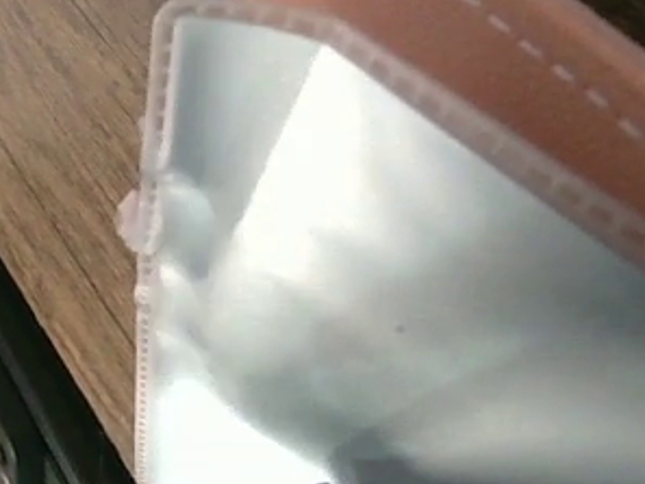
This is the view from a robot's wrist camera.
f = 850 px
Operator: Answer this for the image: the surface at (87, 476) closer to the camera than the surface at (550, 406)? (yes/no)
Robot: no
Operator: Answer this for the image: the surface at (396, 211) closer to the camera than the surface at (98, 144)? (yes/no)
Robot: yes
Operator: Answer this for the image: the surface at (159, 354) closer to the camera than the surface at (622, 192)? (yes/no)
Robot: no
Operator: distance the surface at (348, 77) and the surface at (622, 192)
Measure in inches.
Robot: 0.8
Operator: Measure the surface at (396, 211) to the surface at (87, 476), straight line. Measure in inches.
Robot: 7.7
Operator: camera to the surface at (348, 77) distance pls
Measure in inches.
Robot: 2.5
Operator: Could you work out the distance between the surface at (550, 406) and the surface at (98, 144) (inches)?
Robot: 4.1
